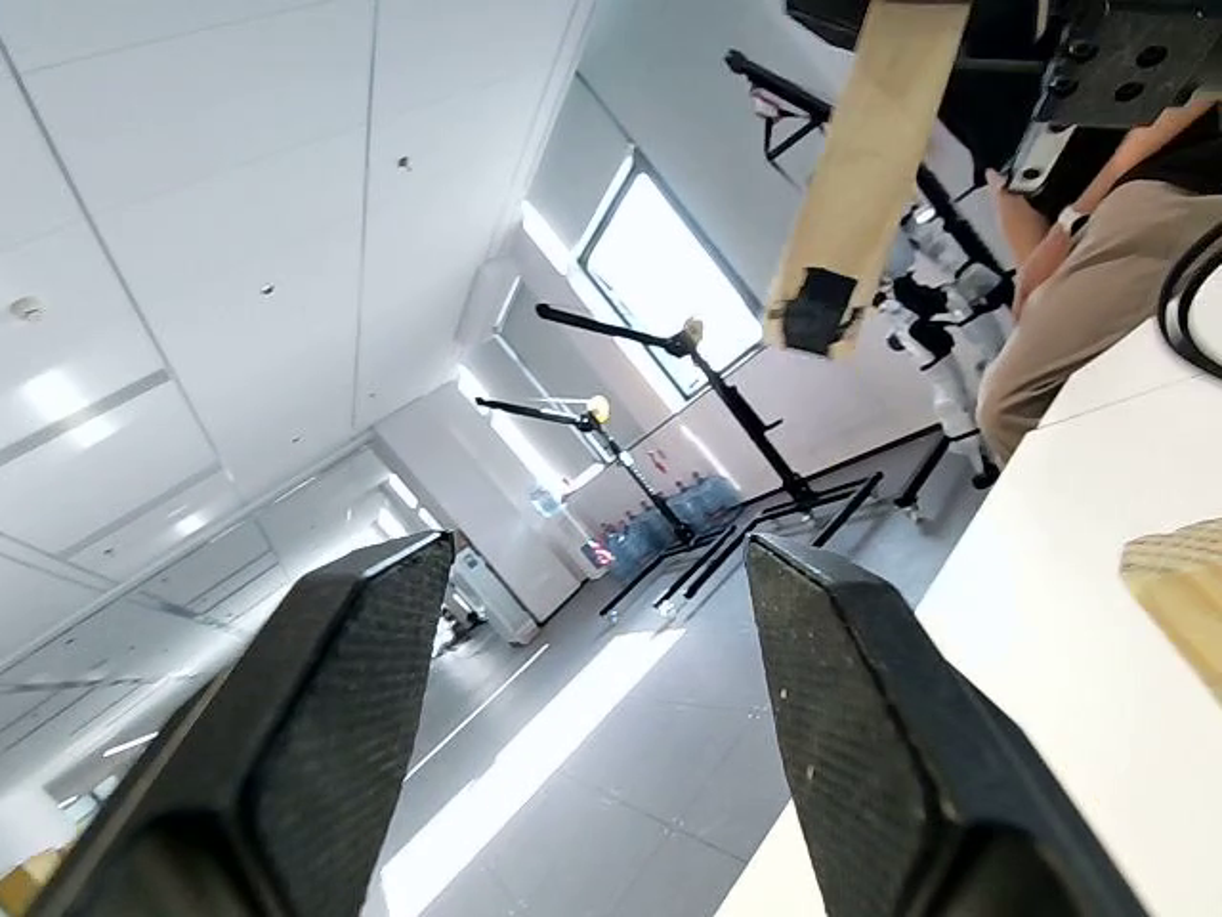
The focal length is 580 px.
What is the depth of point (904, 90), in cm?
14.7
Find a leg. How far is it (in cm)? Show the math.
Location: (1100, 295)
Opposite edges: (1047, 282), (1120, 337)
Size in pixels = √((1120 − 1047)² + (337 − 282)²) = 91 px
Physical size ≈ 12.0 cm
Depth = focal length × physical size ÷ size in pixels = 580 × 12.0 ÷ 91 = 76.5 cm
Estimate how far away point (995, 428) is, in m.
0.866
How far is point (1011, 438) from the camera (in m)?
0.862
